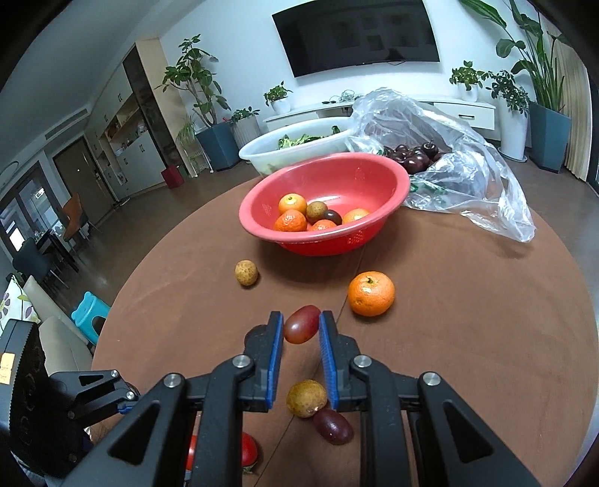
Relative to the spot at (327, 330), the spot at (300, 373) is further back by six centimetres.
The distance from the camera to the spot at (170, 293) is twenty-eight centimetres.
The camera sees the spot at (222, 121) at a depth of two hundred twelve centimetres.
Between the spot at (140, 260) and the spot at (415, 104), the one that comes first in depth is the spot at (415, 104).
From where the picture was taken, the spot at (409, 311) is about seventeen centimetres away.
